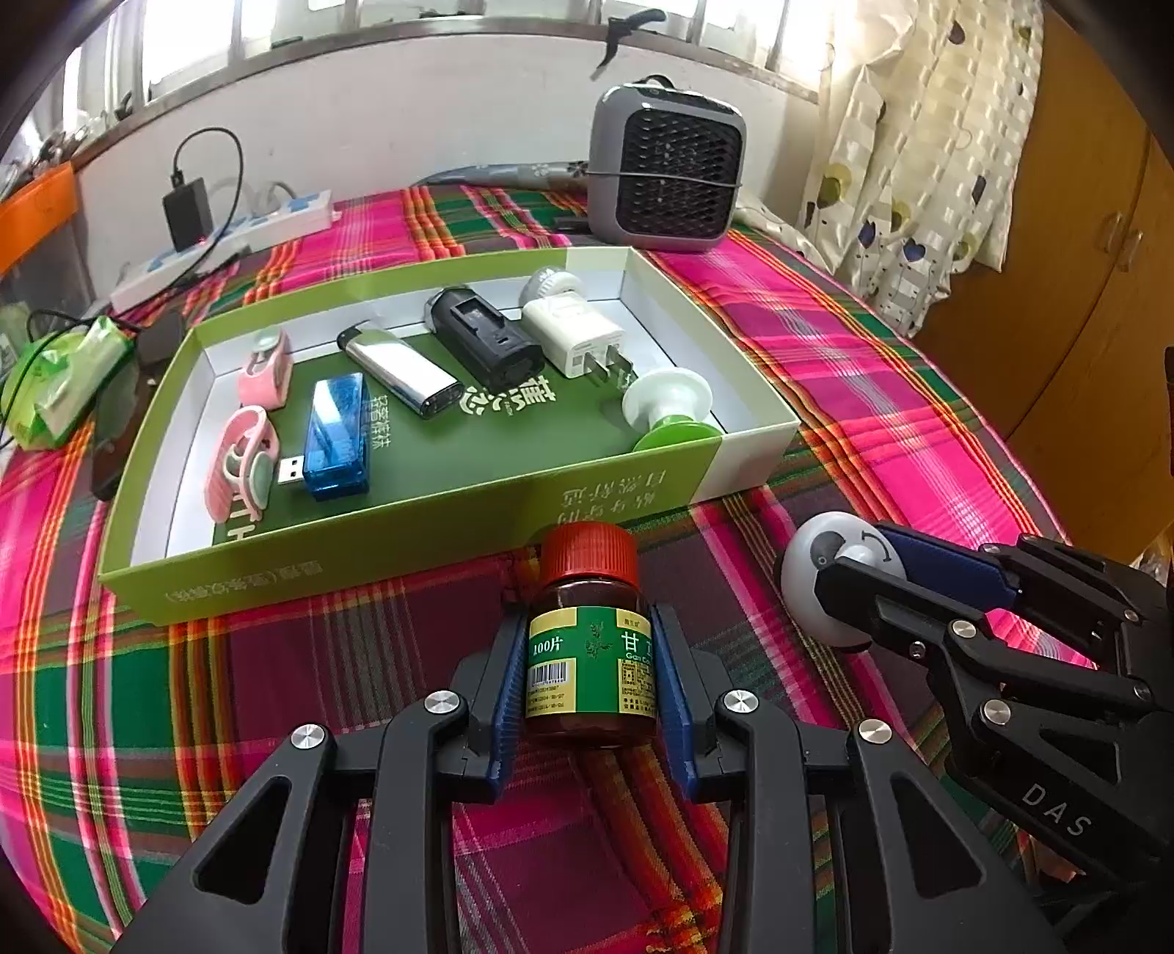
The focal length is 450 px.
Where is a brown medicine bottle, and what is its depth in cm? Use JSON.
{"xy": [588, 647], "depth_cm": 9.4}
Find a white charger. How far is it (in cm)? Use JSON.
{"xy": [564, 323], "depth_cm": 18.5}
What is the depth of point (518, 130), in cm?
39.2
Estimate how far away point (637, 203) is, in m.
0.263
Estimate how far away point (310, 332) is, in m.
0.185
